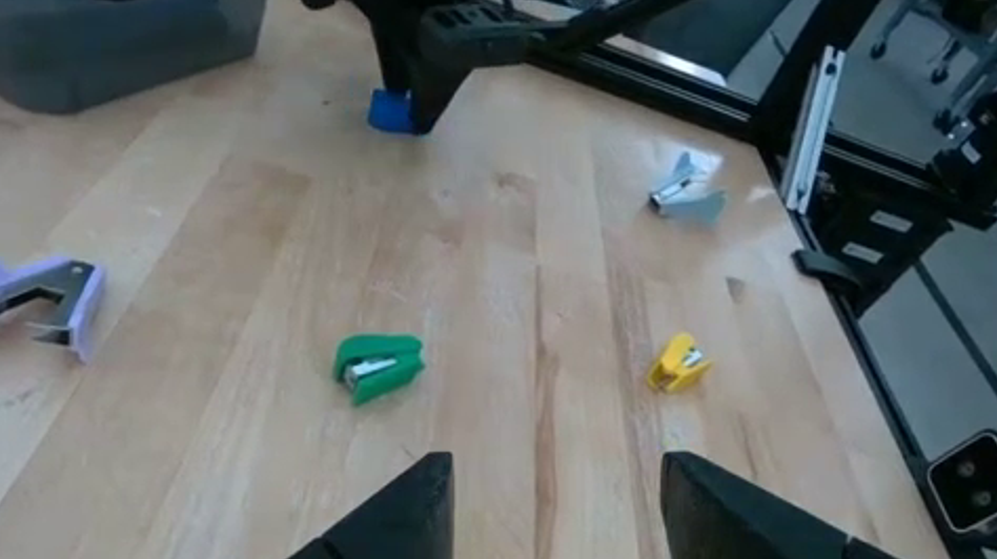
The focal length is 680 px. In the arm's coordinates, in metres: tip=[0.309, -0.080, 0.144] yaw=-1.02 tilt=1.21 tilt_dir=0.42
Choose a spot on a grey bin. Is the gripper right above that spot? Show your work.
Grey bin: at (70, 36)
Where the gripper would land: below the image
Offset right in the image ≈ -0.206 m
Offset up in the image ≈ 0.293 m
Image right, in the arm's axes = (cos(yaw), sin(yaw)) = (cos(-1.02), sin(-1.02)) = (0.523, -0.852)
Image up, in the arm's axes = (-sin(yaw), cos(yaw)) = (0.852, 0.523)
Move = offset right × image right + offset up × image up = -0.206 × (0.523, -0.852) + 0.293 × (0.852, 0.523) = (0.142, 0.329) m
New position = tip + move = (0.309, -0.080) + (0.142, 0.329) = (0.451, 0.249) m
Distance to move = √(0.142² + 0.329²) = 0.358 m
Lined up (within 0.02 m)? 0.358 ≥ 0.02, so no
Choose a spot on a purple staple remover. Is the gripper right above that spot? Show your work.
Purple staple remover: at (59, 278)
Where the gripper would land: below the image
Offset right in the image ≈ -0.151 m
Offset up in the image ≈ 0.154 m
Image right, in the arm's axes = (cos(yaw), sin(yaw)) = (cos(-1.02), sin(-1.02)) = (0.523, -0.852)
Image up, in the arm's axes = (-sin(yaw), cos(yaw)) = (0.852, 0.523)
Move = offset right × image right + offset up × image up = -0.151 × (0.523, -0.852) + 0.154 × (0.852, 0.523) = (0.052, 0.209) m
New position = tip + move = (0.309, -0.080) + (0.052, 0.209) = (0.361, 0.129) m
Distance to move = √(0.052² + 0.209²) = 0.215 m
Lined up (within 0.02 m)? 0.215 ≥ 0.02, so no
